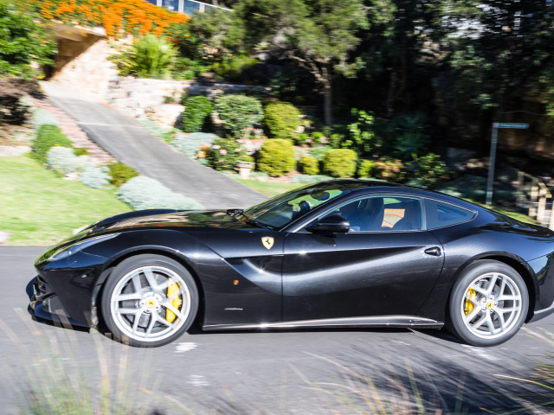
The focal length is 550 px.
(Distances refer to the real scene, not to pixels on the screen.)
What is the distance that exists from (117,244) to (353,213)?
1.99 metres

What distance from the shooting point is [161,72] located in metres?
21.6

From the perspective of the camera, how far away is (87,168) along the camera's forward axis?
1259 centimetres

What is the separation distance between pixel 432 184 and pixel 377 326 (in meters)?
11.6

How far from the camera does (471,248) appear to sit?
4.75 m

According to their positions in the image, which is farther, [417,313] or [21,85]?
[21,85]

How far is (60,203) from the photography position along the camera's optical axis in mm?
10164

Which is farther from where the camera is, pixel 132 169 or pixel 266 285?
pixel 132 169

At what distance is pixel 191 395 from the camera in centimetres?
346

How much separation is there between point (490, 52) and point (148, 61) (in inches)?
504

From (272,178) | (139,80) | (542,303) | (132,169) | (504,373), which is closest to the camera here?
(504,373)

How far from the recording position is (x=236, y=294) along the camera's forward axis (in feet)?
14.0

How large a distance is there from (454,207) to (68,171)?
32.3ft

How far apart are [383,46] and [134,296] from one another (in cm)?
1550

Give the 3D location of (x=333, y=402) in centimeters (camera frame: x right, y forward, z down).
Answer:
(36, 347, 123)

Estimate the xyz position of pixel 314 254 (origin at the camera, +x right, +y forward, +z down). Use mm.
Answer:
(304, 4438, 381)

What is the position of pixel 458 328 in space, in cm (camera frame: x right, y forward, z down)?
(156, 473, 104)

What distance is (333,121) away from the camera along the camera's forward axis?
1992 centimetres

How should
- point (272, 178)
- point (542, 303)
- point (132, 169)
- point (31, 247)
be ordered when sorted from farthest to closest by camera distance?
1. point (272, 178)
2. point (132, 169)
3. point (31, 247)
4. point (542, 303)

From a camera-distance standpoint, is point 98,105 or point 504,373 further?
point 98,105

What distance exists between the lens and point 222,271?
4254 mm

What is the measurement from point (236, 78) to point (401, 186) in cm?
1755

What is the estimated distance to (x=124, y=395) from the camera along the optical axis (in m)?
3.20
